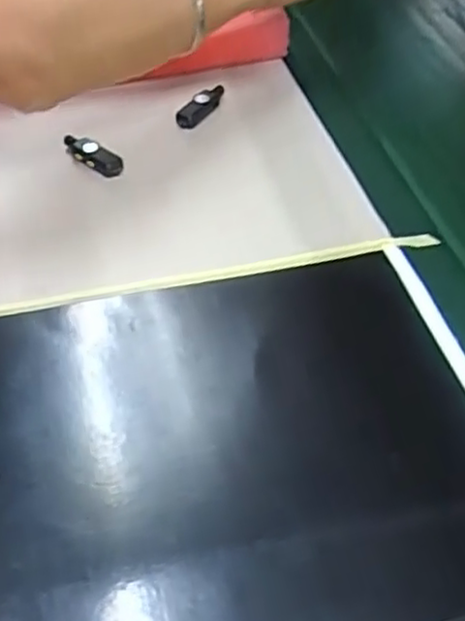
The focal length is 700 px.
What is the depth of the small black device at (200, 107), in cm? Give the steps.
Opposite edges: (178, 125), (223, 86)
Physical size: about 5.0 cm
Size in the image = sqrt((223 - 178)^2 + (125 - 86)^2) = 60 px
Distance = focal length * physical size / size in the image = 700 * 5.0 / 60 = 58.3 cm
